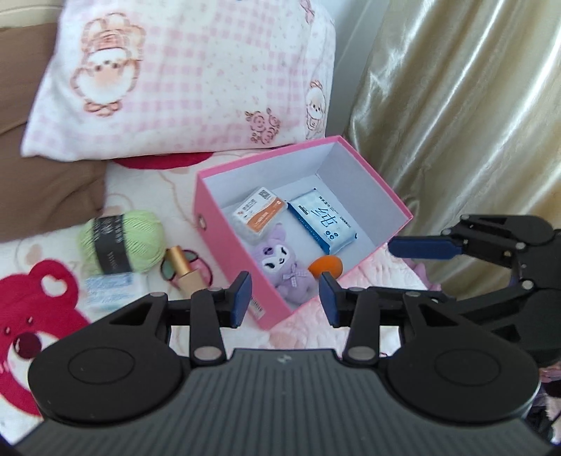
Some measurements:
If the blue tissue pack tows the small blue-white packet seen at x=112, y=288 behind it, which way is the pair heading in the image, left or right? right
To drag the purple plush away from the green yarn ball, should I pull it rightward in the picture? yes
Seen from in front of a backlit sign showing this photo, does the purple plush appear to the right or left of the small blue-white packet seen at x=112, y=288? right
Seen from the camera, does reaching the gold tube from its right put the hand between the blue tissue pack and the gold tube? yes
